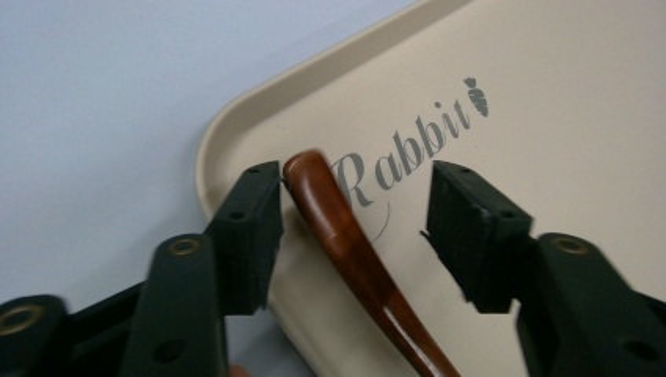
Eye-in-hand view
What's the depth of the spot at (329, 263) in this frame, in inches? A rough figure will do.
5 in.
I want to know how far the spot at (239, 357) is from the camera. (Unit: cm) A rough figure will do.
11 cm.
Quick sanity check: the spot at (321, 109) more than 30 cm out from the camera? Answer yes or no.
No.
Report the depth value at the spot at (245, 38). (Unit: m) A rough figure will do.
0.14 m.
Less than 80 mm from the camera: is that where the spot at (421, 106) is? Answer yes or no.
No.
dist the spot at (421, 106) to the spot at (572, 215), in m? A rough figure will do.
0.08 m.
